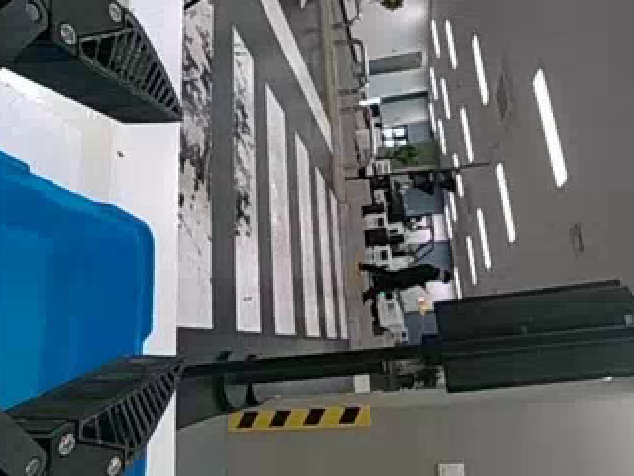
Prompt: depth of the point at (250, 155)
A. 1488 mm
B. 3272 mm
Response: B

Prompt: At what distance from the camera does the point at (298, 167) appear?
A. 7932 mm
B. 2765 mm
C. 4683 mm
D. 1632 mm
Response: C

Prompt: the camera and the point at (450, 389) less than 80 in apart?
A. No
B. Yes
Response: B

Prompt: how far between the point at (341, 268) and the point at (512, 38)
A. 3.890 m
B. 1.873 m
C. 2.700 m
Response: A

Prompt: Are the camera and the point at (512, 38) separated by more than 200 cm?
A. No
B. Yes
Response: B

